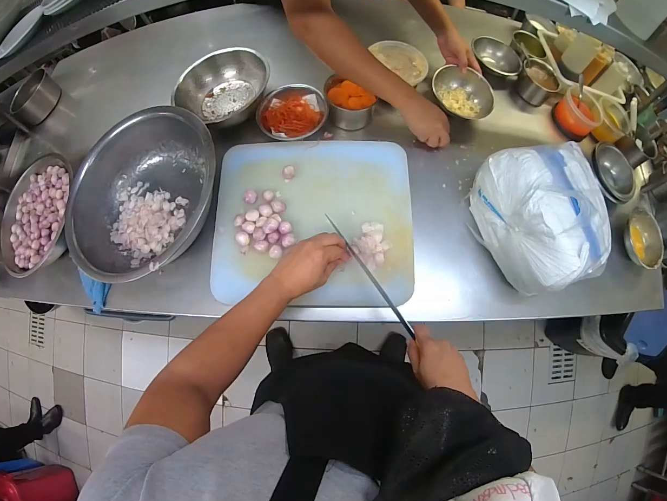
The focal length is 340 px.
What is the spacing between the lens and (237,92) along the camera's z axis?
713 mm

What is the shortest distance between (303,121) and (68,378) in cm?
188.1

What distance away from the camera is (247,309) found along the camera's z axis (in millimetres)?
475

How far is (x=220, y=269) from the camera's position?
61.3 cm

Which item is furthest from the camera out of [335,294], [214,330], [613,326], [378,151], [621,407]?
[621,407]

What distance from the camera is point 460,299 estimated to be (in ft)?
2.13

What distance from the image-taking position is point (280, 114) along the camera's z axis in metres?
0.69

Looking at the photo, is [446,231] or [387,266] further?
[446,231]

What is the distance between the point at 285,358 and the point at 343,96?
109.6 cm

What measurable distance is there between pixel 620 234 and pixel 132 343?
1976 millimetres

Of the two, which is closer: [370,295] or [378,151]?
[370,295]

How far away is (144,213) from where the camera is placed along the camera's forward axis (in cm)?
64.9

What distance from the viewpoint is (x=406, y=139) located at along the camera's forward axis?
72.1cm

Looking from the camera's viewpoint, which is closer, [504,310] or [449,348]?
[449,348]

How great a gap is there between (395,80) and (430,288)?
1.412 ft

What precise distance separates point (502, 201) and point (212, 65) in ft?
2.29

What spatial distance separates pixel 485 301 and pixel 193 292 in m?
0.59

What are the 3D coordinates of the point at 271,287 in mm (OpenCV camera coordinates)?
(-95, 56, 501)

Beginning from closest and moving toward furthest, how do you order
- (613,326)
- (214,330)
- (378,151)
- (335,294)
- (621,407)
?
(214,330) < (335,294) < (378,151) < (613,326) < (621,407)

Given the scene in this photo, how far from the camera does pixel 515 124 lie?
2.423 ft

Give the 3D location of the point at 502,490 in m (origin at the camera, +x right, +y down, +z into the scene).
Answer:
(0.114, 0.156, 0.156)

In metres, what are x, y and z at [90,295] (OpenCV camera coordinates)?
(-0.556, 0.093, 0.611)

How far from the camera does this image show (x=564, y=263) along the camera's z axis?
1.563 feet
